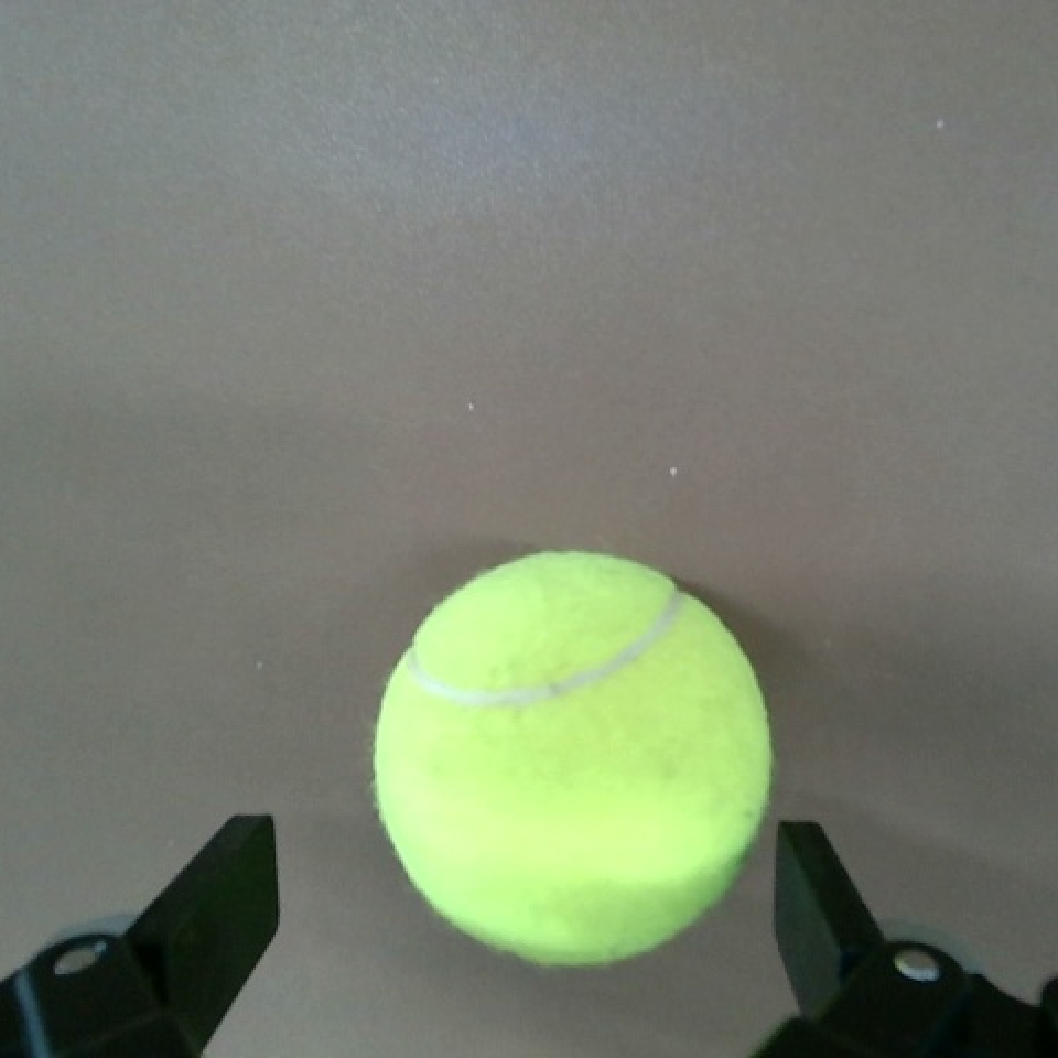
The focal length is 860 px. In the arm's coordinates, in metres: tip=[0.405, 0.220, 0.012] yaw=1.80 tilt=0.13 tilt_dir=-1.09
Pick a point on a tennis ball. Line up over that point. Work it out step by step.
Tennis ball: at (571, 739)
Going straight down, the gripper lands at: (533, 843)
Error right in the image ≈ 0.010 m
Error up in the image ≈ 0.027 m
Image right, in the arm's axes = (cos(yaw), sin(yaw)) = (cos(1.80), sin(1.80)) = (-0.227, 0.974)
Image up, in the arm's axes = (-sin(yaw), cos(yaw)) = (-0.974, -0.227)
Move = error right × image right + error up × image up = 0.010 × (-0.227, 0.974) + 0.027 × (-0.974, -0.227) = (-0.029, 0.004) m
New position = tip + move = (0.405, 0.220) + (-0.029, 0.004) = (0.376, 0.224) m
Length of the move = √((-0.029)² + 0.004²) = 0.029 m
Already lined up (within 0.02 m)? 0.029 ≥ 0.02, so no
